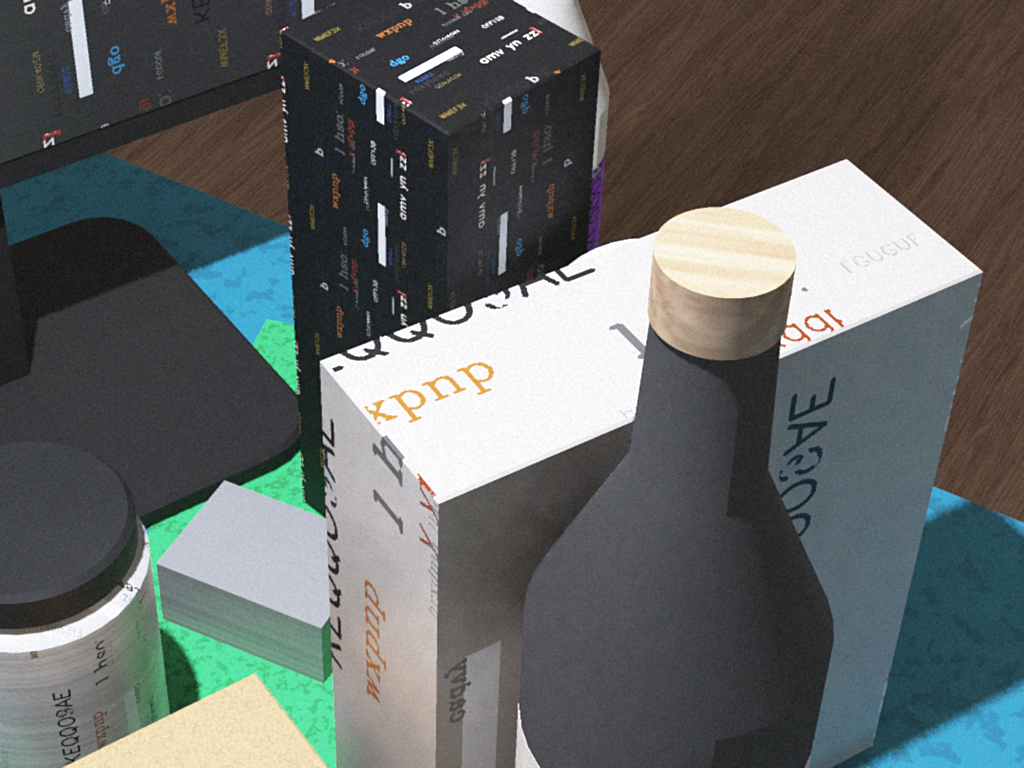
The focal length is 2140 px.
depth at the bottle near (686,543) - 480 mm
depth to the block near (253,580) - 738 mm
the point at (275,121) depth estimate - 2462 mm
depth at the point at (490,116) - 638 mm
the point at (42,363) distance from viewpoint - 845 mm
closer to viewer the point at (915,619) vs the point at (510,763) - the point at (510,763)
